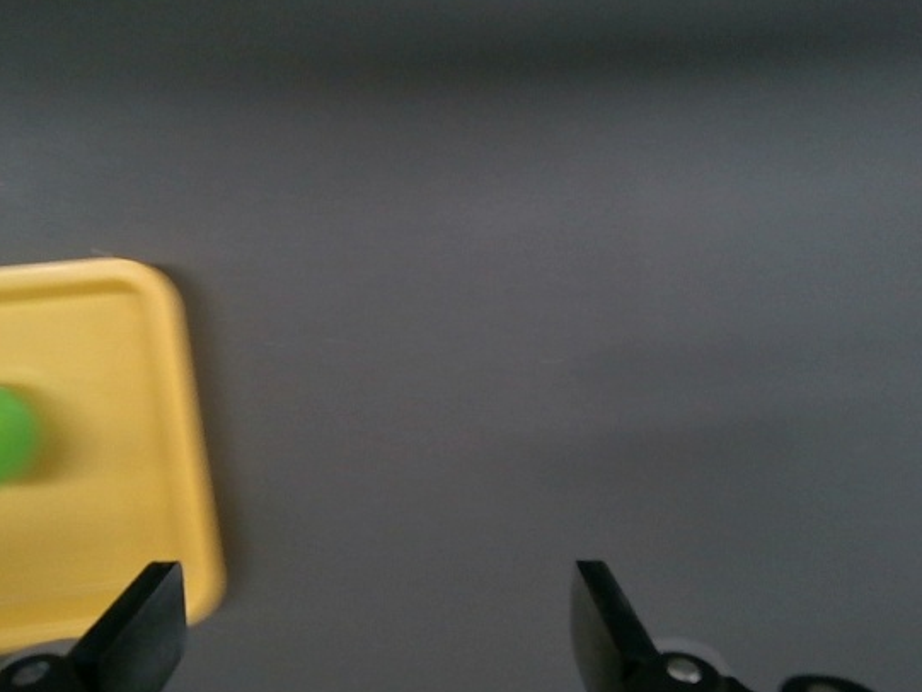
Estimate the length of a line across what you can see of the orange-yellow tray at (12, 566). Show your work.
True span: about 26.6 cm
Edge pixels: (8, 268), (43, 639)
Span in the image = sqrt((43 - 8)^2 + (639 - 268)^2) = 373 px
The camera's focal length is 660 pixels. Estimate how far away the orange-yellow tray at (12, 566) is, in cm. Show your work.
Distance from the camera = focal length * true span / span in the image = 660 * 26.6 / 373 = 47.1 cm
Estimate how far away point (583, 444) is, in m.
0.523
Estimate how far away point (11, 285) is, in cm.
42.5
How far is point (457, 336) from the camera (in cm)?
49.6
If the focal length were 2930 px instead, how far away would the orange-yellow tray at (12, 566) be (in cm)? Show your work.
Distance from the camera = focal length * true span / span in the image = 2930 * 26.6 / 373 = 208.9 cm
